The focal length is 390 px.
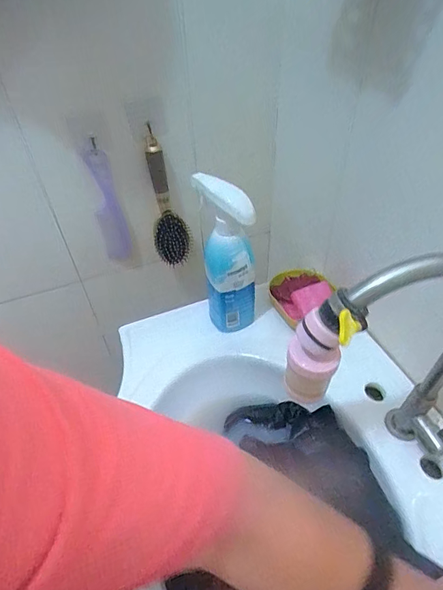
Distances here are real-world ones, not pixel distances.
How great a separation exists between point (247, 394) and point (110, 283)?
1.170 feet

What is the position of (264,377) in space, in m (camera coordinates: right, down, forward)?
(0.064, 0.124, 0.588)

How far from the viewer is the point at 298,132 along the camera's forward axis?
2.247 feet

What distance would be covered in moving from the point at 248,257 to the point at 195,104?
0.26 metres

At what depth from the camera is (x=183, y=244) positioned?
27.90 inches

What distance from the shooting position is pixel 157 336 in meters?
0.61

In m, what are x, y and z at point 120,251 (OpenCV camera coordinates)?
(-0.194, -0.085, 0.750)

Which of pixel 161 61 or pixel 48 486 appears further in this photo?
pixel 161 61

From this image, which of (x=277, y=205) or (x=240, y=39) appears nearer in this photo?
(x=240, y=39)

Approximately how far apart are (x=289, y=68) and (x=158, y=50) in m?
0.25

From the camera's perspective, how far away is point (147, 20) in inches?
14.18

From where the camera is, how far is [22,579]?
127mm

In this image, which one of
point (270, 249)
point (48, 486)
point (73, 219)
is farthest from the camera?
point (270, 249)

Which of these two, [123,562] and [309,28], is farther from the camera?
[309,28]

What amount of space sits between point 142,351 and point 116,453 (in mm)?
441

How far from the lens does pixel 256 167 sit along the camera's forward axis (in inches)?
29.21

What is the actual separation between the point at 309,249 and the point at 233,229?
1.323 ft

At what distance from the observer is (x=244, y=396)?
0.59 metres

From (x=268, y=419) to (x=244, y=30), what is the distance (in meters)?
0.52

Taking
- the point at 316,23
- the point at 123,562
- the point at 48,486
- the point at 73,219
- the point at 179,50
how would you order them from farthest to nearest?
1. the point at 73,219
2. the point at 316,23
3. the point at 179,50
4. the point at 123,562
5. the point at 48,486

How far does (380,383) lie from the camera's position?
1.737 feet

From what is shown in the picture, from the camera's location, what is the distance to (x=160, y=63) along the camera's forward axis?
0.46 m

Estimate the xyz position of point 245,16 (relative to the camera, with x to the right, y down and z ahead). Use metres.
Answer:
(0.029, -0.339, 0.472)
